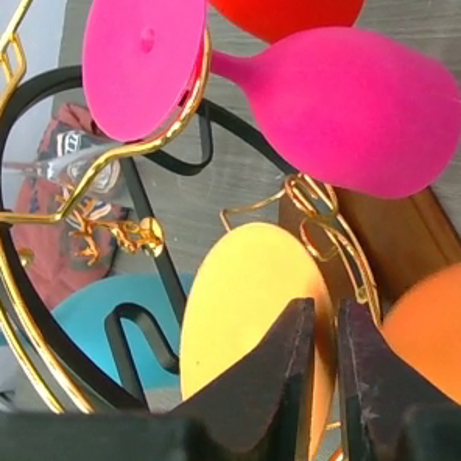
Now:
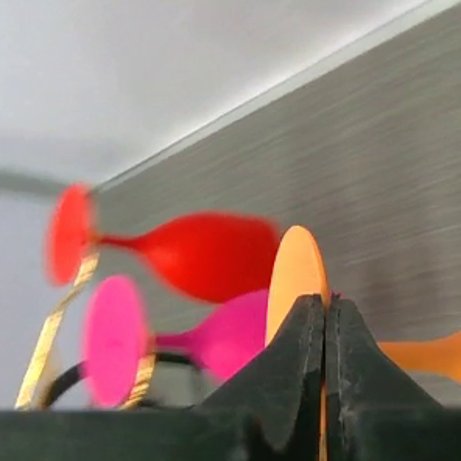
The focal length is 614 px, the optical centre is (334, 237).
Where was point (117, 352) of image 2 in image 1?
[147, 55]
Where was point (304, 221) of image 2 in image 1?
out of view
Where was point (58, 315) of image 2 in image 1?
out of view
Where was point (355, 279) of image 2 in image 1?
[432, 58]
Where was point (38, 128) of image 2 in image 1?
out of view
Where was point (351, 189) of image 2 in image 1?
out of view
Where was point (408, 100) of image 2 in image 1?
out of view
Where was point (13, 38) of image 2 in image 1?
out of view
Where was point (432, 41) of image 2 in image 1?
out of view
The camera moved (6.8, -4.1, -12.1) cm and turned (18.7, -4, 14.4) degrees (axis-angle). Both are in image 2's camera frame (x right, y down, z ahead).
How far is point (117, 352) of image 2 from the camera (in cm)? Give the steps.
In image 1: (147, 55)
Lens distortion: small
With the camera's turn undone = (147, 55) rotated by (-18.7, 4, -14.4) degrees = (185, 304)
Parallax in x = 185 − 117 = 68 px
Pixels from centre = 185 − 334 = -149 px
Depth = (focal length × move right − pixels from centre × move ahead) / parallax = (614 × 6.8 − (-149) × (-12.1)) / 68 = (4175.2 − 1802.9) / 68 = 2372.3 / 68 = 34.9 cm
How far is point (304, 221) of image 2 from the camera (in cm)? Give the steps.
In image 1: out of view, so can't triangulate
Depth ≈ 65.0 cm
